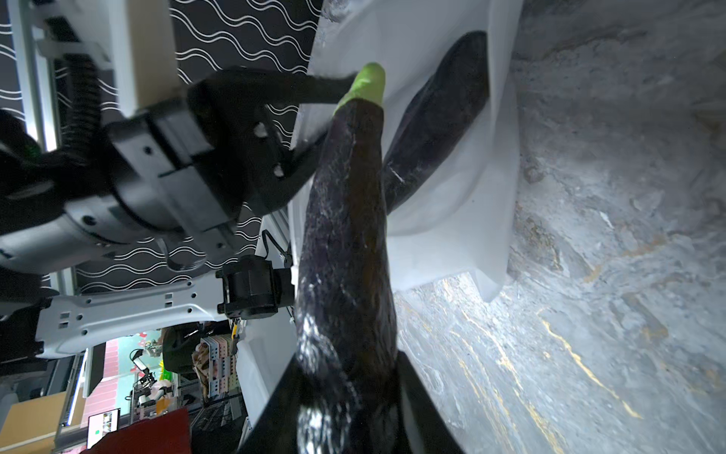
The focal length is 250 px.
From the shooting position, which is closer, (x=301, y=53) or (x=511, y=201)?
(x=511, y=201)

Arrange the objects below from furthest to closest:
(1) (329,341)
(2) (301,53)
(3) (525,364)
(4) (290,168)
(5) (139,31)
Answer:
(2) (301,53)
(3) (525,364)
(4) (290,168)
(5) (139,31)
(1) (329,341)

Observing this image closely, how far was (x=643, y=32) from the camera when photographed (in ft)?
0.507

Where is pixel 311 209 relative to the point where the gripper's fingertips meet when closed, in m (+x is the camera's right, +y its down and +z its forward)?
(-0.015, -0.055, -0.003)

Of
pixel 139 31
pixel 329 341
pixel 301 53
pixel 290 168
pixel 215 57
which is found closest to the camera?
pixel 329 341

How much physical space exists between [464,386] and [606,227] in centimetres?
16.8

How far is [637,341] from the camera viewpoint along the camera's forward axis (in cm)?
15.2

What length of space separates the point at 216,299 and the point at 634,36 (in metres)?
0.465

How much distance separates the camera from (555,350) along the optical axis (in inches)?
7.22

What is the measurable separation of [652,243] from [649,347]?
5.7 cm

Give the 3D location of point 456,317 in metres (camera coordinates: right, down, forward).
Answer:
(0.101, 0.085, 0.245)

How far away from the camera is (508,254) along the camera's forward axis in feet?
0.687

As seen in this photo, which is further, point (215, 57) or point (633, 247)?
point (215, 57)

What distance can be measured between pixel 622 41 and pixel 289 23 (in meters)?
0.532

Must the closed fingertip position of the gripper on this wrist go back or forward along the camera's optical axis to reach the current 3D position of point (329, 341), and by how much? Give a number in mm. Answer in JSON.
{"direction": "back", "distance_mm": 22}

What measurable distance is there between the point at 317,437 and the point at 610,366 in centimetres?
20.0

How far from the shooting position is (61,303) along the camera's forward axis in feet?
0.996

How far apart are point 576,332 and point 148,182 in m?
0.263

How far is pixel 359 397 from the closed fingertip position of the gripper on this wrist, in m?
0.029

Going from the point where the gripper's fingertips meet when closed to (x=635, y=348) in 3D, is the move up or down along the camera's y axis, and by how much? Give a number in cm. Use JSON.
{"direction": "down", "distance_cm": 2.0}

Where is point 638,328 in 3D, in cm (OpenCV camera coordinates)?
(17.2, 6.0, 15.2)

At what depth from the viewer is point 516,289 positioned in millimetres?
204

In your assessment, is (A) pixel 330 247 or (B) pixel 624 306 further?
(B) pixel 624 306

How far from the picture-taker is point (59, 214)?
0.129 metres

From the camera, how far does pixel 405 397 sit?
0.070 meters

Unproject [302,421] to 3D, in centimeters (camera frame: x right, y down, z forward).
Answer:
(-1.4, 5.2, 7.0)

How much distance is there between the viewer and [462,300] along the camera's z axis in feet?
0.787
